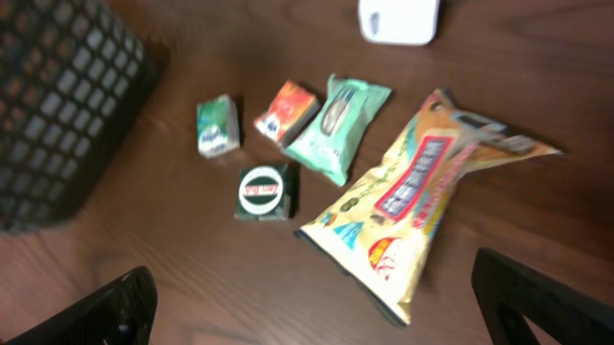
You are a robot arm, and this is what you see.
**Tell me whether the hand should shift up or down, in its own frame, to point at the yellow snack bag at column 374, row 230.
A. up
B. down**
B

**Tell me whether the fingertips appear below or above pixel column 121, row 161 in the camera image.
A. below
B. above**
A

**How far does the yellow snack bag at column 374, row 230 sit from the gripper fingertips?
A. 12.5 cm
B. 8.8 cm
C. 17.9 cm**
C

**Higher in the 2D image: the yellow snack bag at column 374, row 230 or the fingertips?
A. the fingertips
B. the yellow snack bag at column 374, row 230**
B

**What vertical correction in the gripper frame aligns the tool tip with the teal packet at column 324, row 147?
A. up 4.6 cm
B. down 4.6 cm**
B

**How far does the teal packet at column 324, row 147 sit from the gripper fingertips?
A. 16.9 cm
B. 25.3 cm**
B

